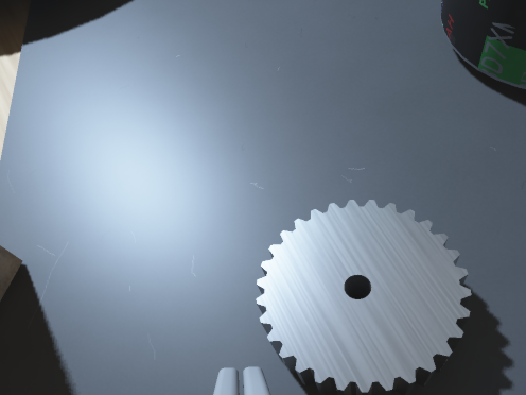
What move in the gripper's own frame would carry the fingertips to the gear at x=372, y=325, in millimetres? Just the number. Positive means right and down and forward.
[29, -14, -1]
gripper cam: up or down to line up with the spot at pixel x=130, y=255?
up
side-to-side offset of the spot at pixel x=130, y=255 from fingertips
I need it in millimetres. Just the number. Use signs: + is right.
-33
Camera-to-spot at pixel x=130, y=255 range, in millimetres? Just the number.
147
